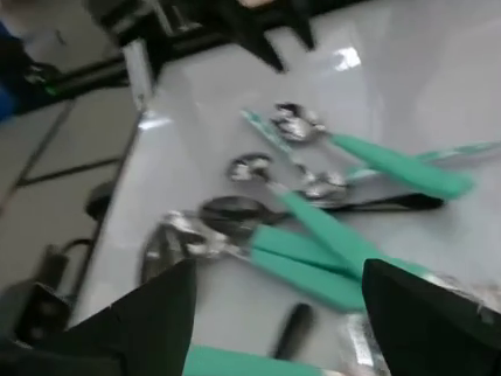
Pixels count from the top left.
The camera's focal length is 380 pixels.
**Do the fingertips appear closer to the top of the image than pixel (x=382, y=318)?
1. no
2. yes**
2. yes

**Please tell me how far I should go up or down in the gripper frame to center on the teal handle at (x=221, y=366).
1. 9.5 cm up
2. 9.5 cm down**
2. 9.5 cm down

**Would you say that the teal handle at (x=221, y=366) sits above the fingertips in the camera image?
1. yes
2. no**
2. no

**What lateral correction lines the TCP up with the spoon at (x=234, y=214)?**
1.7 cm left

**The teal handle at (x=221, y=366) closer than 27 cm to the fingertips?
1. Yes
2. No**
1. Yes

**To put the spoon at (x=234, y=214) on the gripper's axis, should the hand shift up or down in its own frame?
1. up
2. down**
2. down

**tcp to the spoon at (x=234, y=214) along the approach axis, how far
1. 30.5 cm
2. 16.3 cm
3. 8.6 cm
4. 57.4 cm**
2. 16.3 cm

